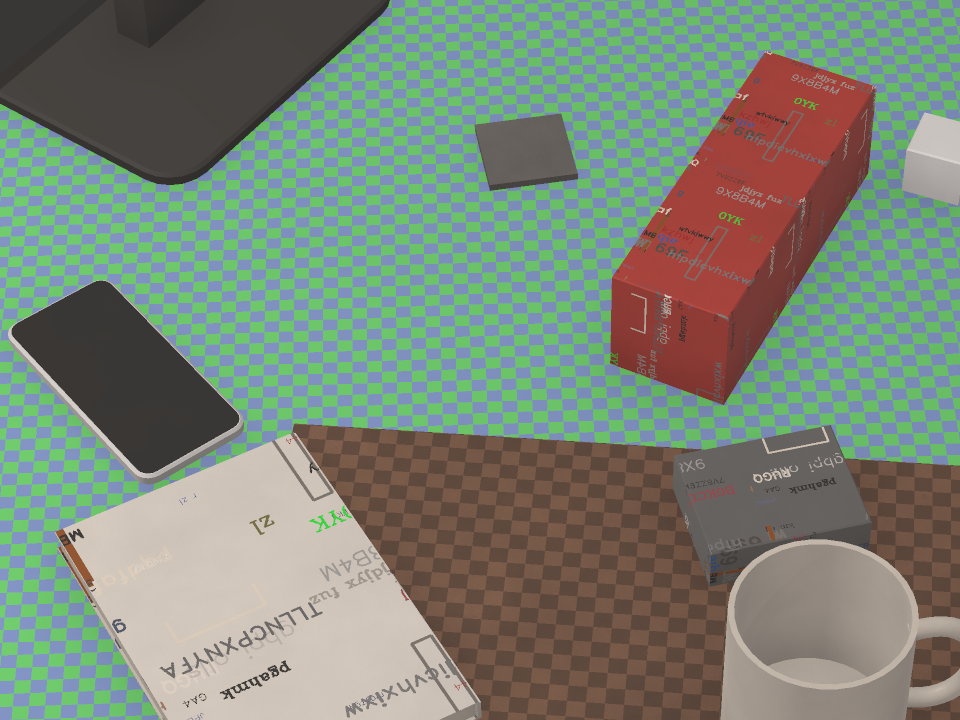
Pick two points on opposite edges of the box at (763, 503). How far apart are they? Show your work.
Physical size ≈ 9.0 cm
Endpoints: (686, 522), (854, 483)
Size in pixels = √((854 - 686)² + (522 - 483)²) = 172 px
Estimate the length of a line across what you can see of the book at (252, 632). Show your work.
Physical size ≈ 14.2 cm
Endpoints: (147, 697), (380, 556)
Size in pixels = √((380 - 147)² + (697 - 556)²) = 272 px
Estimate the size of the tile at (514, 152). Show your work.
Physical size ≈ 5.1 cm
Endpoints: (482, 157), (569, 146)
Size in pixels = √((569 - 482)² + (157 - 146)²) = 88 px
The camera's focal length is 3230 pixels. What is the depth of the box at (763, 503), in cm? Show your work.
Depth = focal length · physical size / size in pixels = 3230 · 9.0 / 172 = 169.0 cm
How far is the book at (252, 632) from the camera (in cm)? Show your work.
Depth = focal length · physical size / size in pixels = 3230 · 14.2 / 272 = 168.6 cm
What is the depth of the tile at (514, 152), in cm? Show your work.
Depth = focal length · physical size / size in pixels = 3230 · 5.1 / 88 = 187.2 cm
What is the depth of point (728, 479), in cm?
168.4
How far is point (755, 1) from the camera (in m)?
1.981
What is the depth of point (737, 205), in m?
1.763
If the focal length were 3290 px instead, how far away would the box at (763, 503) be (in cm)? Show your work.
Depth = focal length · physical size / size in pixels = 3290 · 9.0 / 172 = 172.2 cm
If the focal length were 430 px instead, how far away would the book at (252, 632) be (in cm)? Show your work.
Depth = focal length · physical size / size in pixels = 430 · 14.2 / 272 = 22.4 cm
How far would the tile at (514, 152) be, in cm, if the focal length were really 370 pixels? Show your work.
Depth = focal length · physical size / size in pixels = 370 · 5.1 / 88 = 21.4 cm
